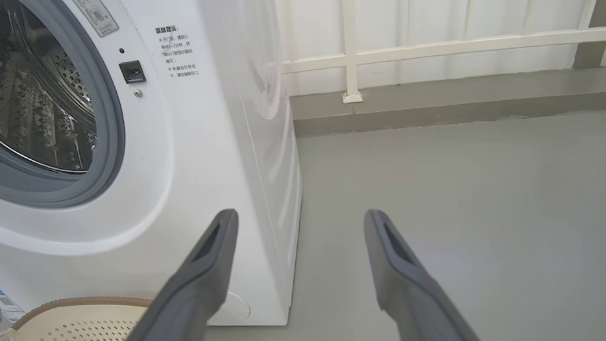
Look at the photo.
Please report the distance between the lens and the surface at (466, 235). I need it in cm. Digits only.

67.0

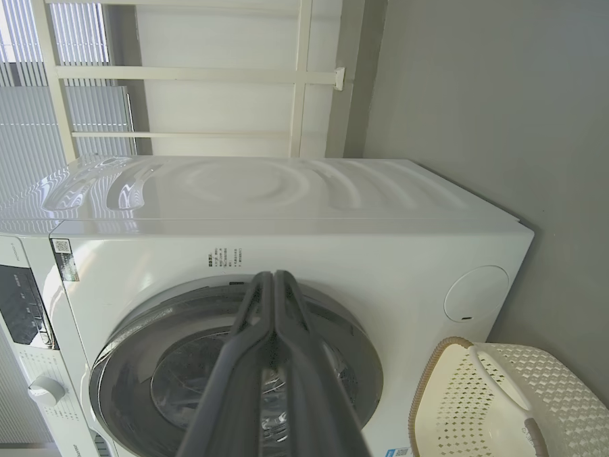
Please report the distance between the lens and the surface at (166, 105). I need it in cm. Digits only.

104.8

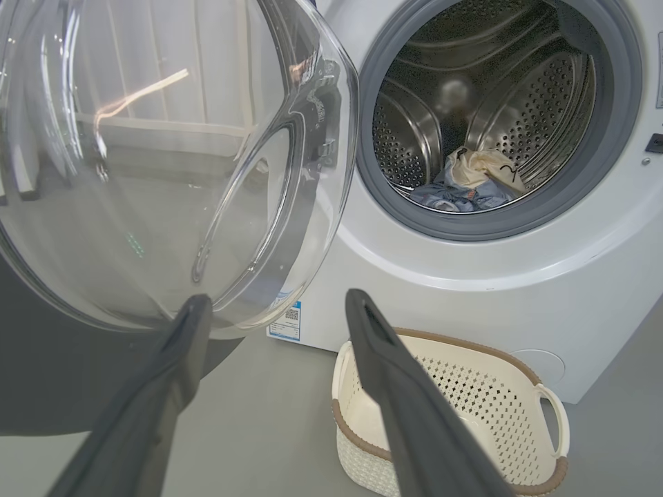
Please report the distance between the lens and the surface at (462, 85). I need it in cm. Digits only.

68.2

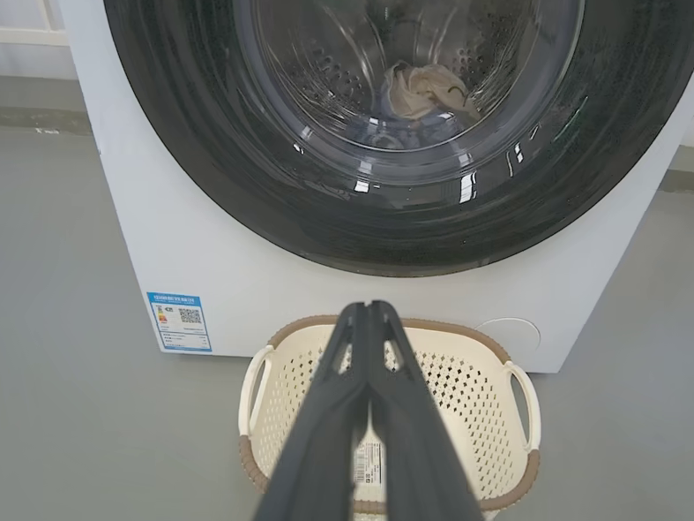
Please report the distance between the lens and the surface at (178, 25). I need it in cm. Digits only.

33.9

